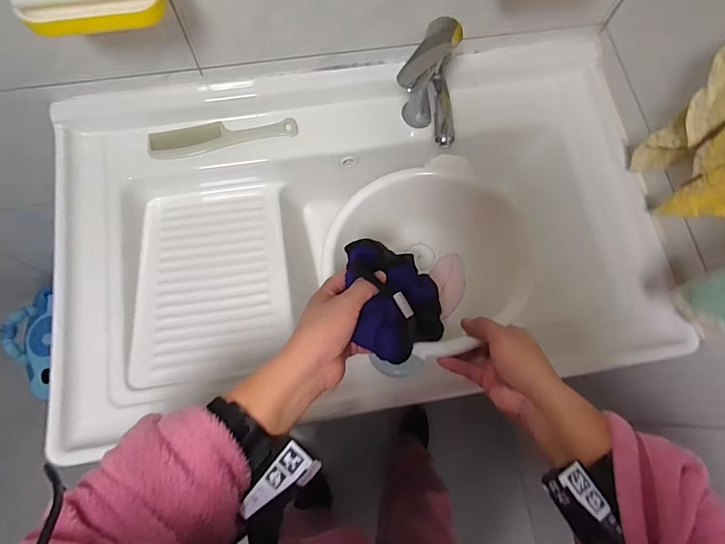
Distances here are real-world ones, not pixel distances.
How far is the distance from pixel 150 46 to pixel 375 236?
0.381 m

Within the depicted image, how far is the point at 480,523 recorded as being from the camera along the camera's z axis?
1273 millimetres

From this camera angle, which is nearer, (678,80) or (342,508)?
(678,80)

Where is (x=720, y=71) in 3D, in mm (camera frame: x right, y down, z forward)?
(361, -202, 446)

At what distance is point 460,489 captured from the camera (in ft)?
4.330

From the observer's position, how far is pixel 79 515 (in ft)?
0.937

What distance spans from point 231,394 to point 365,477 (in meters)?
1.049

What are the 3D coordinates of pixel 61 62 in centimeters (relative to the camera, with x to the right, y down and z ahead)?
(-38.5, -26.9, 56.8)

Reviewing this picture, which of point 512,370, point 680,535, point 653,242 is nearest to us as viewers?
point 680,535

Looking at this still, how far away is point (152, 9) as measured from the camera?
431 mm

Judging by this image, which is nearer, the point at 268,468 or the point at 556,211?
the point at 268,468

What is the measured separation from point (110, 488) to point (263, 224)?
452mm

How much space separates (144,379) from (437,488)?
0.682 meters

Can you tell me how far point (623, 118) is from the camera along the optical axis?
67.1 centimetres

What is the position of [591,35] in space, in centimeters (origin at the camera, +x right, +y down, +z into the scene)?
(35.8, -36.9, 69.3)

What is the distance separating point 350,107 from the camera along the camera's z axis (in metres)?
0.713

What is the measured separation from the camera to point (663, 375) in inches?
25.34

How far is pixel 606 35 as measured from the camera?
67.8cm

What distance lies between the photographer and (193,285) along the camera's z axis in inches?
24.73

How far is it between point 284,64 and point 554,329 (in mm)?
571

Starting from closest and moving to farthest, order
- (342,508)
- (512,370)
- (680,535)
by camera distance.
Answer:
1. (680,535)
2. (512,370)
3. (342,508)

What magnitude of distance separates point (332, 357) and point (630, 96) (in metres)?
0.595
